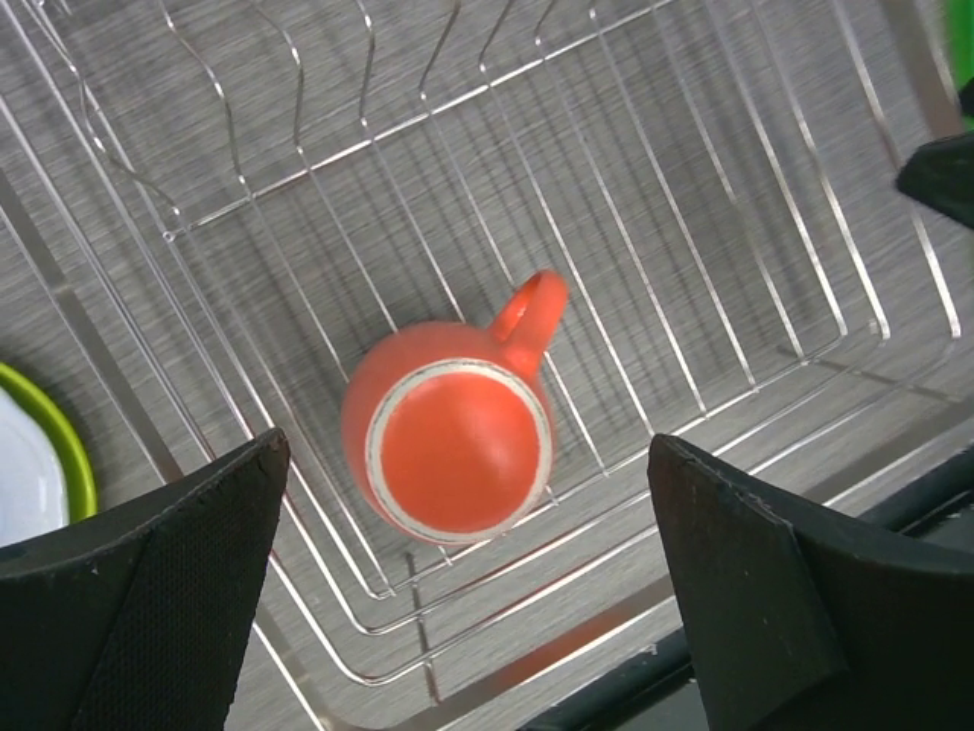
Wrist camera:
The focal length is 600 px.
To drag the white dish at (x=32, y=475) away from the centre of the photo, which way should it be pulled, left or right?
left
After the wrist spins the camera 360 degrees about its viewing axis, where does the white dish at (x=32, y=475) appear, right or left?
left
